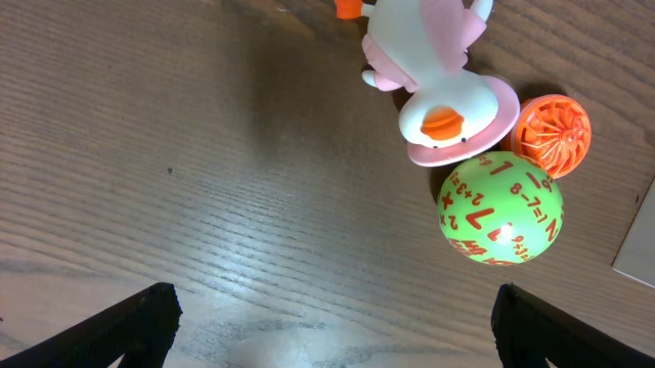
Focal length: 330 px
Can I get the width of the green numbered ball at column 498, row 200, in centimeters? 6.2 centimeters
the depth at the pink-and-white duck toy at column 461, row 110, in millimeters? 167 millimeters
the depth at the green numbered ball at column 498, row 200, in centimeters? 16.6 centimeters
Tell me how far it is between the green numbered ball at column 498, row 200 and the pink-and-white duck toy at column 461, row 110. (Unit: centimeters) 4.9 centimeters
